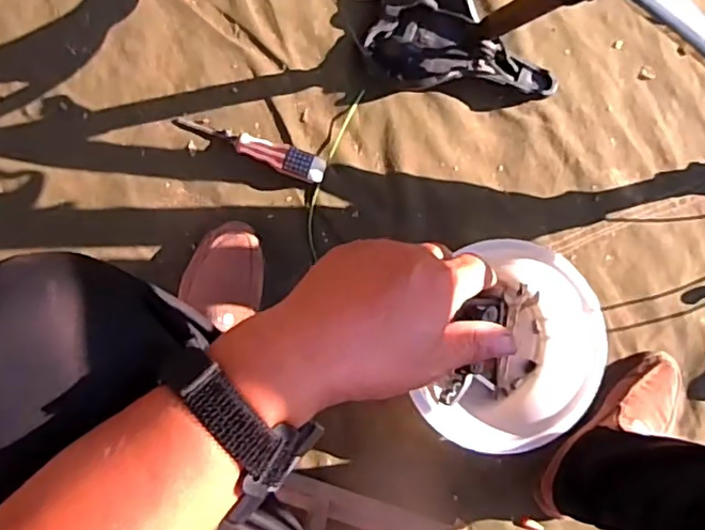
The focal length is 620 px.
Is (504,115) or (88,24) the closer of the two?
(88,24)

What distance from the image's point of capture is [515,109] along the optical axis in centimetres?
83.1

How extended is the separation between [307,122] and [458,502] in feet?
1.734

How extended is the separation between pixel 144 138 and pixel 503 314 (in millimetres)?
501

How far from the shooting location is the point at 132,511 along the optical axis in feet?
0.884

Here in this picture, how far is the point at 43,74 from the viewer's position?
75.0 cm

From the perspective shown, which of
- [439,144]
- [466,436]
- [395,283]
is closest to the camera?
[395,283]

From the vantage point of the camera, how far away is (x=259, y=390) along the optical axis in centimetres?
28.9

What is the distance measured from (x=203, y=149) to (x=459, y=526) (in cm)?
58.2

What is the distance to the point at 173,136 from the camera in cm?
77.0

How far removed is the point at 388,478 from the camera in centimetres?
80.8

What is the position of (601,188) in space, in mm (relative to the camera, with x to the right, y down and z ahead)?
(332, -102, 831)

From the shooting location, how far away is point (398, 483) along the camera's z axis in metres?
0.811

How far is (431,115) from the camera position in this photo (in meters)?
0.819

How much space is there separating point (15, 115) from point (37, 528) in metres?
0.616

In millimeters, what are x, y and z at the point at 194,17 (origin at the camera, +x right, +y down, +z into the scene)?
(-192, -302, 762)

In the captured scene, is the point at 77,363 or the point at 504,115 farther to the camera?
the point at 504,115

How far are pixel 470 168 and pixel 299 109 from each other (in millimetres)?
234

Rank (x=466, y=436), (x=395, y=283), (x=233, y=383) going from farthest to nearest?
(x=466, y=436) > (x=395, y=283) > (x=233, y=383)

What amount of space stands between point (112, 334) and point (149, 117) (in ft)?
1.660

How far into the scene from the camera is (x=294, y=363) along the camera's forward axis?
0.295m

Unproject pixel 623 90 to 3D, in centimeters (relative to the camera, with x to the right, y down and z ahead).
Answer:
(36.6, -23.6, 84.5)
